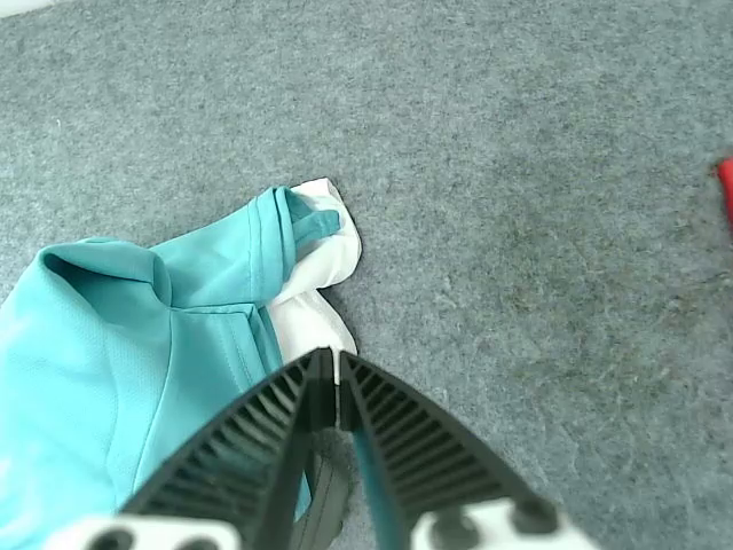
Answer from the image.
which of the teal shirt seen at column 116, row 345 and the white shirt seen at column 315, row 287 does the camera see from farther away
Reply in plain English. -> Of the teal shirt seen at column 116, row 345 and the white shirt seen at column 315, row 287, the one farther from the camera is the white shirt.
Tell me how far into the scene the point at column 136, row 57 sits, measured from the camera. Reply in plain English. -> Looking through the camera, the point at column 136, row 57 is about 323 mm away.
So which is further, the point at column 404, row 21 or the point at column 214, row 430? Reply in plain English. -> Out of the point at column 404, row 21 and the point at column 214, row 430, the one further from the camera is the point at column 404, row 21.
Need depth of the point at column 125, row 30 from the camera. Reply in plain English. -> The z-distance from the camera to the point at column 125, row 30 is 326 mm.
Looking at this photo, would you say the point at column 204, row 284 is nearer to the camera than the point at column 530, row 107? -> Yes.
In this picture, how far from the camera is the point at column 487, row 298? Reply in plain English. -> The point at column 487, row 298 is at a depth of 288 mm.
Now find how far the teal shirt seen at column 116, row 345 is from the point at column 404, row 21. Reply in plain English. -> The point at column 404, row 21 and the teal shirt seen at column 116, row 345 sit about 233 mm from each other.
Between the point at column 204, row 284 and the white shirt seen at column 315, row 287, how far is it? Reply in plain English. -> A straight line from the white shirt seen at column 315, row 287 to the point at column 204, row 284 would be 58 mm long.
